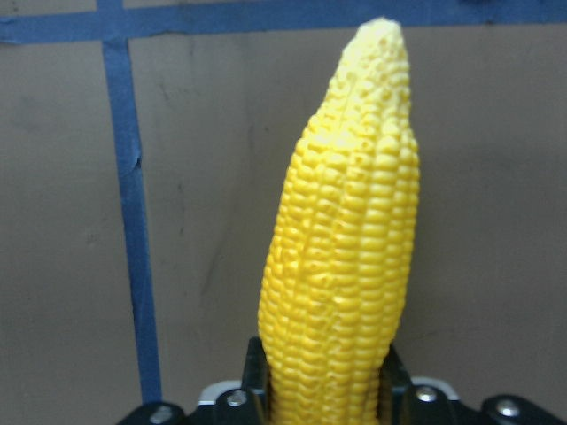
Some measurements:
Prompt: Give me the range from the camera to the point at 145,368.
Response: 18.1cm

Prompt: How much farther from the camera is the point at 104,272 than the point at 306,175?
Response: 5.9cm

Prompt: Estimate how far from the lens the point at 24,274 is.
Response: 17.8cm

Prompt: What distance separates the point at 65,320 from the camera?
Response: 18.1cm

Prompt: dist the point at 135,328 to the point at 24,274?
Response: 5.4cm

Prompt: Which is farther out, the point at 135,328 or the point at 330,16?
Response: The point at 135,328

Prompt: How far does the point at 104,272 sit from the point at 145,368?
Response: 4.7cm

